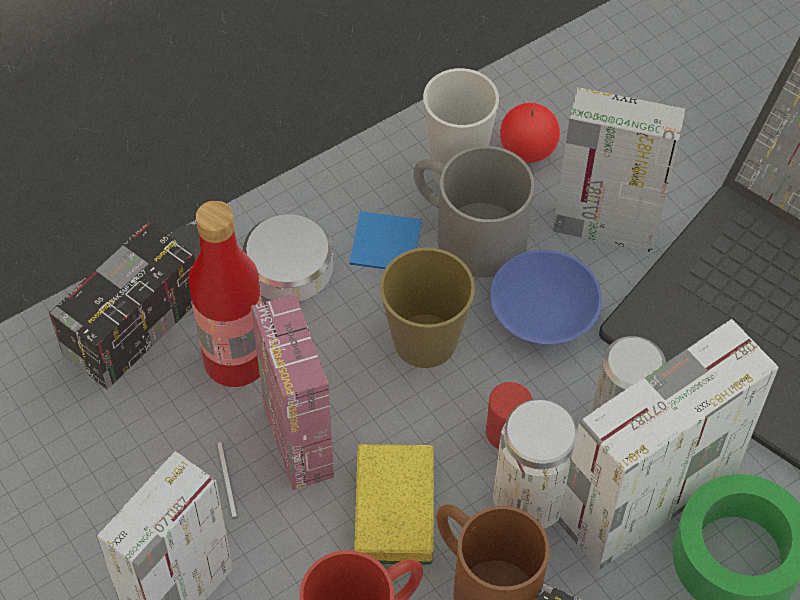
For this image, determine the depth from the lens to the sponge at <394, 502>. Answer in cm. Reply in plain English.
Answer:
I'd say 145 centimetres.
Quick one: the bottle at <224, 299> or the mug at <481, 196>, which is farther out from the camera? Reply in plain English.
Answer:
Probably the mug.
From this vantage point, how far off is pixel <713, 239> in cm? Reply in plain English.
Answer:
I'd estimate 162 centimetres.
